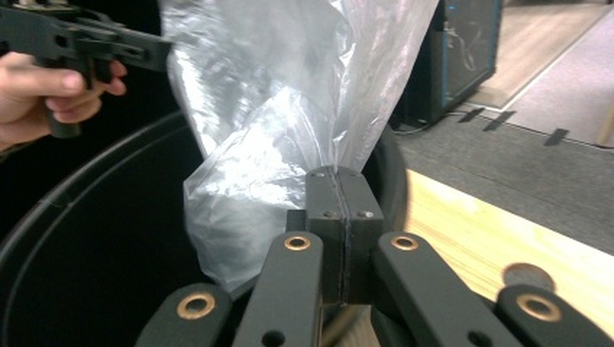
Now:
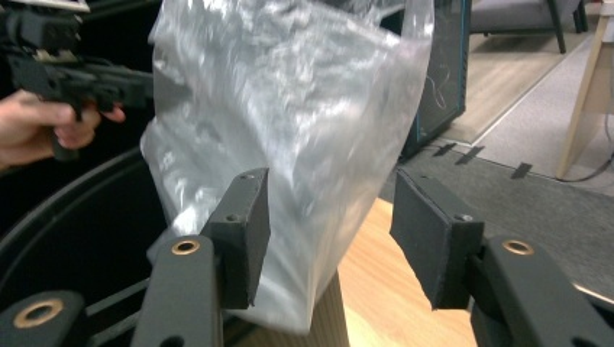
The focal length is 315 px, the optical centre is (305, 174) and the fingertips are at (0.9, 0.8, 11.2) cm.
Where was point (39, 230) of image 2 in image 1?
[56, 217]
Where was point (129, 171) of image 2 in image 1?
[149, 147]
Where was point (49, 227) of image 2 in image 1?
[67, 213]
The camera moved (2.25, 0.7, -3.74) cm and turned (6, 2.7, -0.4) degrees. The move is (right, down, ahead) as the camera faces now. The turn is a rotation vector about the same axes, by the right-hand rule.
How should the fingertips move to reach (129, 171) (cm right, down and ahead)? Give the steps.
Same point in image 1: (149, 147)
Lens distortion: small
Without the rotation = (149, 147) rotated by (-6, -2.7, 0.4) degrees = (131, 179)
Disparity in y = 179 − 171 = 8 px, too small to triangulate
Depth ≈ 31.0 cm
Right of the camera = (x − centre x) × depth ÷ focal length = (129 − 305) × 31.0 ÷ 315 = -17.3 cm
Down from the camera = (y − centre y) × depth ÷ focal length = (171 − 174) × 31.0 ÷ 315 = -0.3 cm
From the fingertips = (right, down, depth) − fingertips = (-17.3, -0.3, 31.0) − (0.9, 0.8, 11.2) = (-18.2, -1.1, 19.8) cm
Between the fingers? no
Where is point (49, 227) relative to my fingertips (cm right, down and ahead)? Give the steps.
Same point in image 1: (67, 213)
Lens distortion: small
Without the rotation = (67, 213) rotated by (-6, -2.7, 0.4) degrees = (38, 247)
Disparity in y = 247 − 227 = 20 px
Pixels from centre = 247 − 174 = 73 px
Depth = (focal length × move down − pixels from centre × move ahead) ÷ disparity = (315 × 0.7 − 73 × (-3.74)) ÷ 20 = (220.5 − (-273.02)) ÷ 20 = 493.52 ÷ 20 = 24.7 cm
Right of the camera ≈ -20.3 cm
Down from the camera ≈ 4.2 cm
From the fingertips = (right, down, depth) − fingertips = (-20.3, 4.2, 24.7) − (0.9, 0.8, 11.2) = (-21.2, 3.4, 13.5) cm
Between the fingers? no
